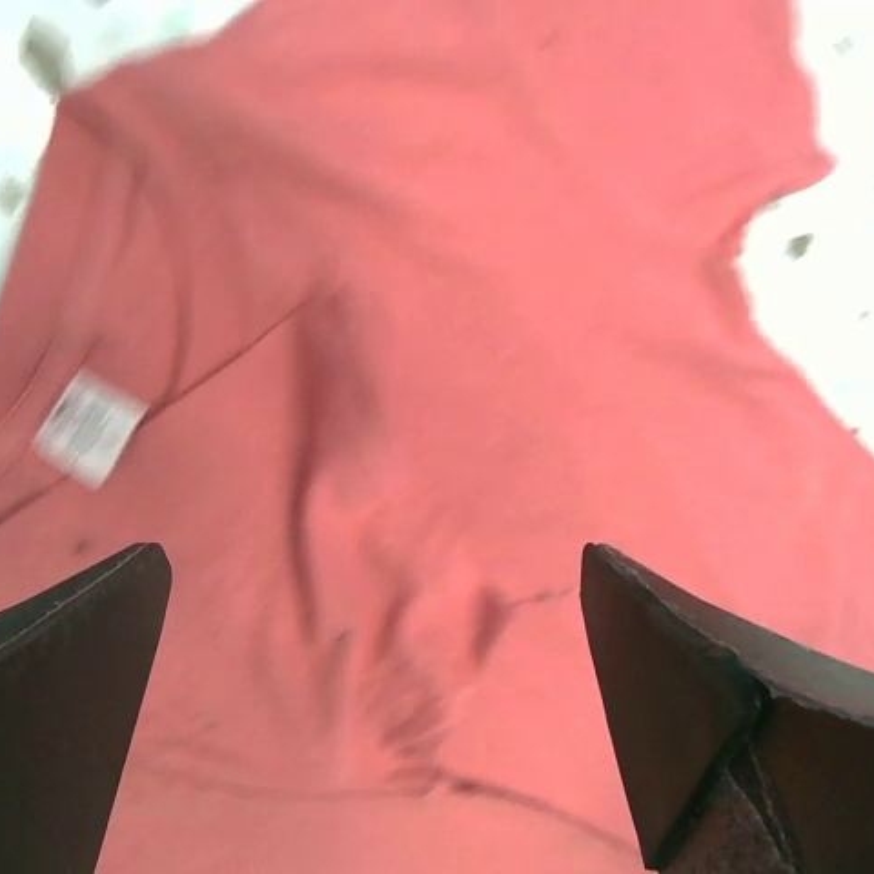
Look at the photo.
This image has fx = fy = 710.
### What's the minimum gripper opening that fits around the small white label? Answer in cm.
Somewhere near 2.5 cm.

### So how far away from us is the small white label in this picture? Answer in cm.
Roughly 23.5 cm from the viewpoint.

